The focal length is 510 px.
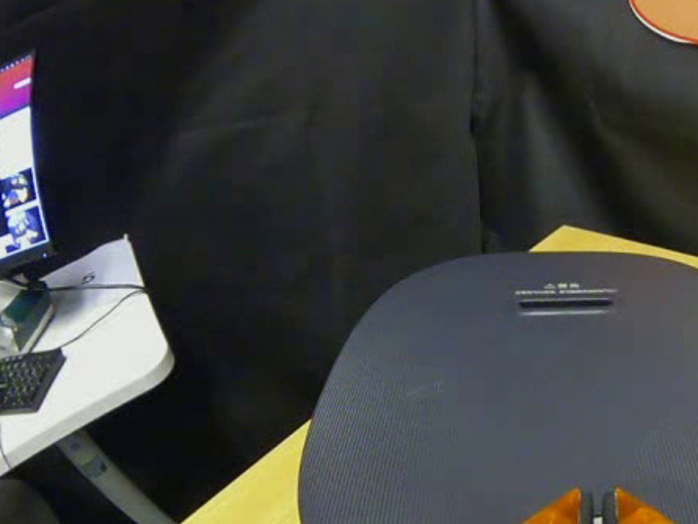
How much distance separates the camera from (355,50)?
30.20 inches

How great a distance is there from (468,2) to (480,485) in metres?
0.842

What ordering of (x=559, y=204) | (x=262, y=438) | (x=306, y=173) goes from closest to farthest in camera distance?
(x=559, y=204) → (x=306, y=173) → (x=262, y=438)

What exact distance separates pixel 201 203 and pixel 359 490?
764 mm

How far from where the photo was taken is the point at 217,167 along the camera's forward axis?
2.701 ft

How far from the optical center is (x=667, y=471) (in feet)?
0.404

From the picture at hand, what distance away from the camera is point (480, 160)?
86.7cm

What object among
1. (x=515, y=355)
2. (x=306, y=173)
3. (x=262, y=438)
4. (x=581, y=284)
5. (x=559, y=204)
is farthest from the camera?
(x=262, y=438)

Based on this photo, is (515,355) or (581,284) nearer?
(515,355)

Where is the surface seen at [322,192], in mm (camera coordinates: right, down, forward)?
(-52, -132, 867)

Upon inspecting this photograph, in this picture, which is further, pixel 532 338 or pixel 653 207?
pixel 653 207

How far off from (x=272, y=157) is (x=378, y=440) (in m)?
0.724

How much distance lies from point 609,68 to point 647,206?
24.0 centimetres

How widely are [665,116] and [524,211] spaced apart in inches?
12.85

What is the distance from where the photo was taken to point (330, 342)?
0.991 meters

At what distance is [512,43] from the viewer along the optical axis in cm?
72.6

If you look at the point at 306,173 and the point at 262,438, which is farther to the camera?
the point at 262,438

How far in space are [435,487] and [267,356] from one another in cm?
86.8

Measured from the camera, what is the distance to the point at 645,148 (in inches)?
22.90

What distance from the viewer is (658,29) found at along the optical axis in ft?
1.674

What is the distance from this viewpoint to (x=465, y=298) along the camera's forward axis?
246mm

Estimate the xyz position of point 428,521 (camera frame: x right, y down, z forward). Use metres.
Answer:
(0.017, 0.090, 0.137)

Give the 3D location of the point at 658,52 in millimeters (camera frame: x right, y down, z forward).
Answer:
(370, -335, 522)
